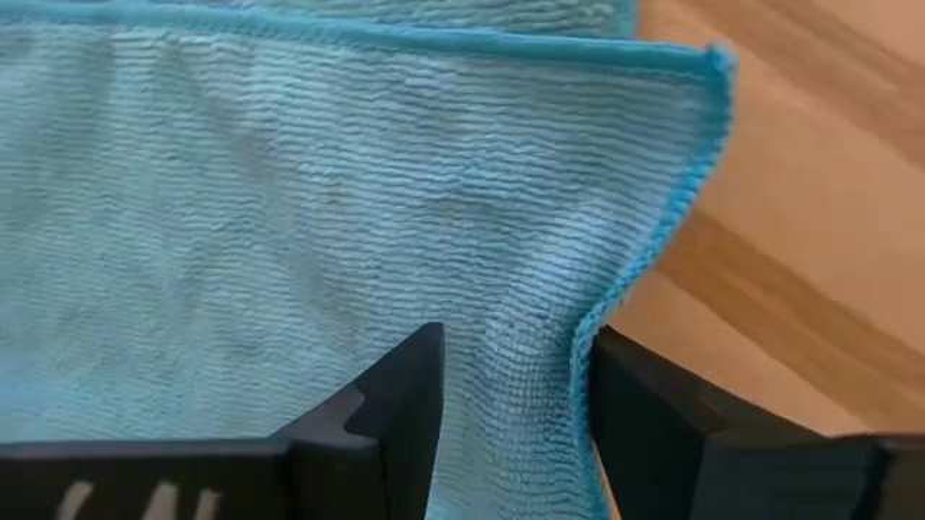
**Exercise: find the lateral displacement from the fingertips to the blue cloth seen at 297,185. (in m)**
For the blue cloth seen at 297,185: 0.052 m left.

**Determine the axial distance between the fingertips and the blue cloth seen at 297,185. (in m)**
0.018 m from the fingertips.

